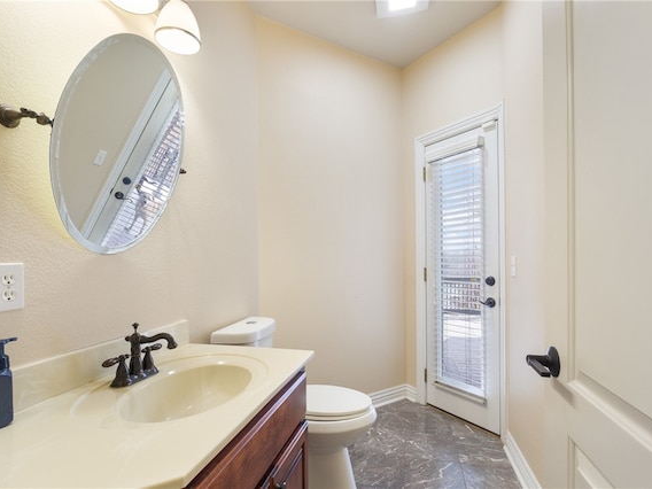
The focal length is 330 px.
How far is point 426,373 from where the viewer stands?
254 centimetres

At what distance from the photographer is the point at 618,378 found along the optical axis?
21.0 inches

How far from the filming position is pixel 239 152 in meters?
1.85

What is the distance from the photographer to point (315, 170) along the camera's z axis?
2317 mm

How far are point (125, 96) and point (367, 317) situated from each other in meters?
2.02

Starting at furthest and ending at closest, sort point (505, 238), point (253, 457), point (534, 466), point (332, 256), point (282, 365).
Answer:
point (332, 256)
point (505, 238)
point (534, 466)
point (282, 365)
point (253, 457)

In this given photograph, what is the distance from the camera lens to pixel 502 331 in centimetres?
204

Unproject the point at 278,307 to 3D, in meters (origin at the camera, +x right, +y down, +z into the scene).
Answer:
(-0.31, 0.40, 2.13)

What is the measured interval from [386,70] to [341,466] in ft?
8.93

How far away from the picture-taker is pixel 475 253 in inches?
88.5

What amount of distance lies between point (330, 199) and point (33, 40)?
67.6 inches

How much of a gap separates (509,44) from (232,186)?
70.1 inches

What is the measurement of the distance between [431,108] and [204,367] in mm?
2343

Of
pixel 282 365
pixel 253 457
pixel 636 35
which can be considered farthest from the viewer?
pixel 282 365

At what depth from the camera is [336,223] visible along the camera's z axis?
2400 millimetres

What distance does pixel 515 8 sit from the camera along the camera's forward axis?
1.80m

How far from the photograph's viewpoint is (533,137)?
1656mm

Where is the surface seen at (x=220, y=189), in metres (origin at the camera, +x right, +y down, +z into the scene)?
(-0.53, -0.28, 1.69)

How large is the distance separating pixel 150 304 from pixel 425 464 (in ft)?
5.56

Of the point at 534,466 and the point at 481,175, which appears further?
the point at 481,175

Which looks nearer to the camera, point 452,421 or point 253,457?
point 253,457

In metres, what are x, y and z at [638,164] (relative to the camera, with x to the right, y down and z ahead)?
(0.45, -0.11, 0.47)

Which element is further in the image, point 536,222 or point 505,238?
point 505,238
